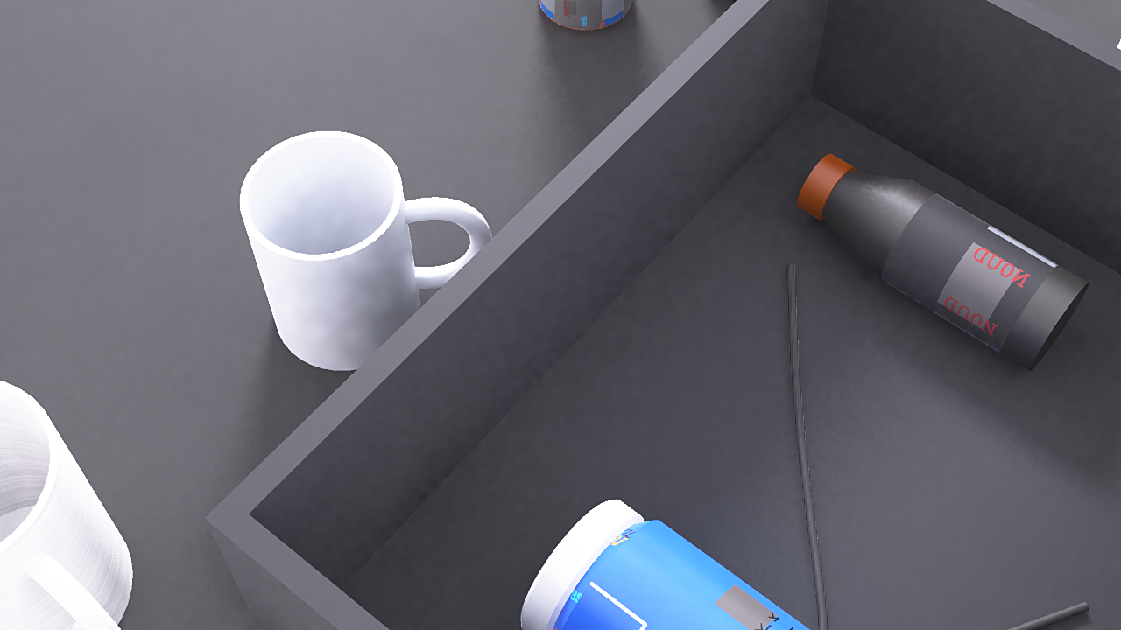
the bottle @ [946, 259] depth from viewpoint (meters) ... 0.676
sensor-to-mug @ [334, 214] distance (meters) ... 0.710
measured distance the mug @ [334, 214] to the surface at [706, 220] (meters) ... 0.181
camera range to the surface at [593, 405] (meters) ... 0.686
